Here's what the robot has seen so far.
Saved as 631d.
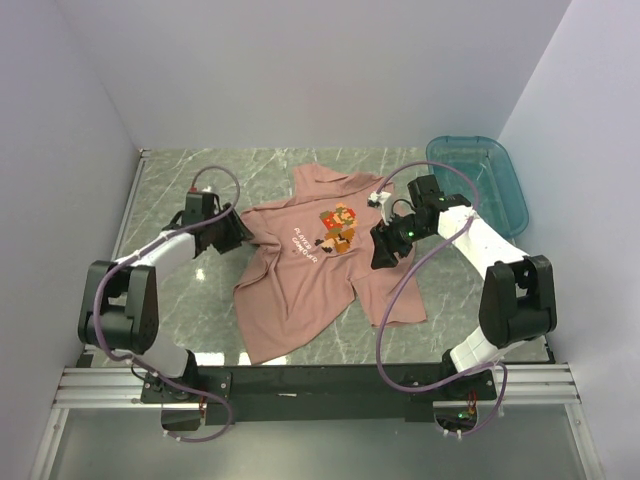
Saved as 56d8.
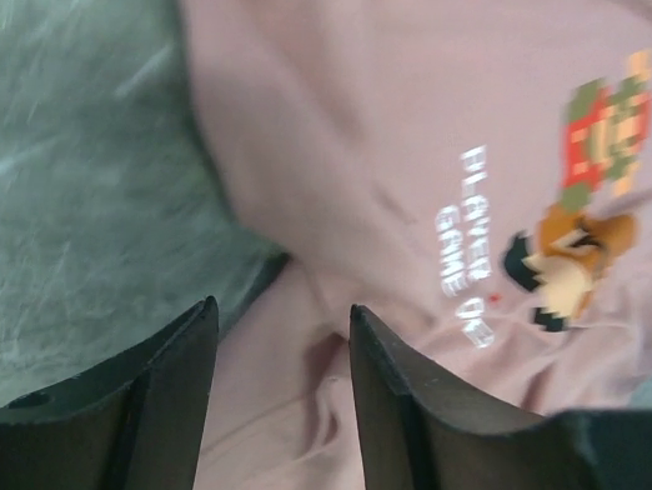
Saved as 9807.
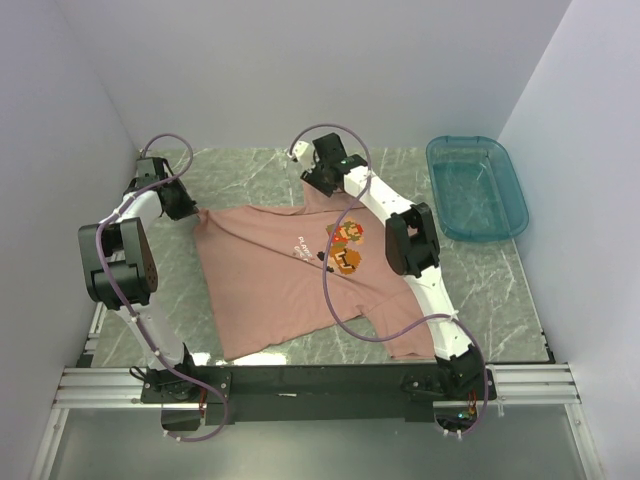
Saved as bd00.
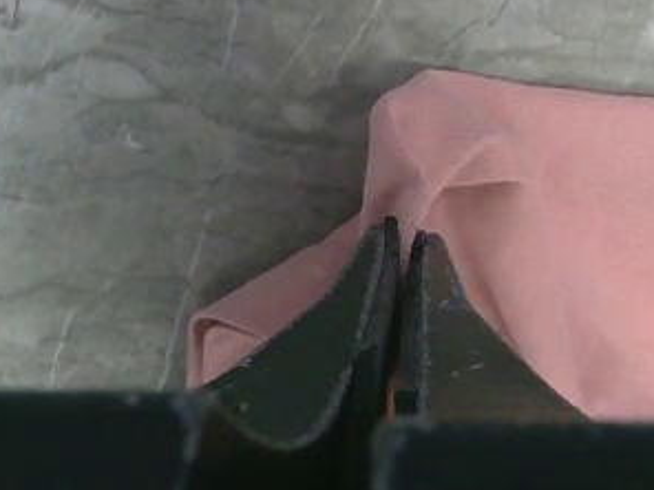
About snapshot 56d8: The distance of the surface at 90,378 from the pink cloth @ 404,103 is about 0.178m.
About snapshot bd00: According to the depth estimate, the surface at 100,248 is 0.190m from the camera.
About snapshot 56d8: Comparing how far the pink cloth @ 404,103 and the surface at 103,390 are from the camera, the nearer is the surface at 103,390.
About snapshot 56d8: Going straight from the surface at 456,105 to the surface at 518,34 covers 0.052m.
